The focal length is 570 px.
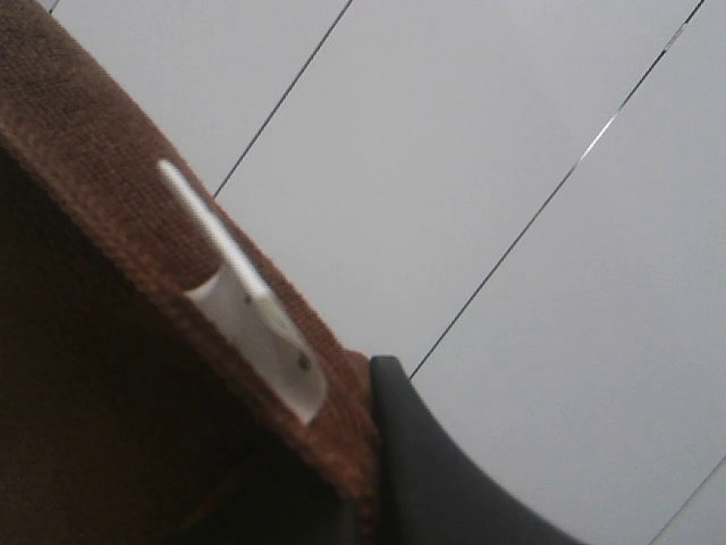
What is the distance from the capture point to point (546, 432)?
2.334 feet

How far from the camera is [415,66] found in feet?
2.264

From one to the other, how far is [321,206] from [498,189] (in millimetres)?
220

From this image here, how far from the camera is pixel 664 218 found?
675 mm

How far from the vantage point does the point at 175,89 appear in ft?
2.367

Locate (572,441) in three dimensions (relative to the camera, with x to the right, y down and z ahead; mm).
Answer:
(259, 233, 710)

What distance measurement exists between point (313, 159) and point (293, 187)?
44 mm

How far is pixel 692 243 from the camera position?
2.214 ft

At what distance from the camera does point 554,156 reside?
2.238ft

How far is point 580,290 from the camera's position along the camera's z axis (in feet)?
2.274

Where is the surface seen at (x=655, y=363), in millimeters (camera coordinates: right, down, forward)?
(353, 134, 693)

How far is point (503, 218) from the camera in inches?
27.33

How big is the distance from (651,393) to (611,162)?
283 mm

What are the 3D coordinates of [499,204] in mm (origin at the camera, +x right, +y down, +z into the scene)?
(166, -58, 693)

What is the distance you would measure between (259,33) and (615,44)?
42.4 centimetres

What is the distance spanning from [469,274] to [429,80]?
24.2 cm

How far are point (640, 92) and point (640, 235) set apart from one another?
0.545 feet

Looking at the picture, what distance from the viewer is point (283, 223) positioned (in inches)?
28.45
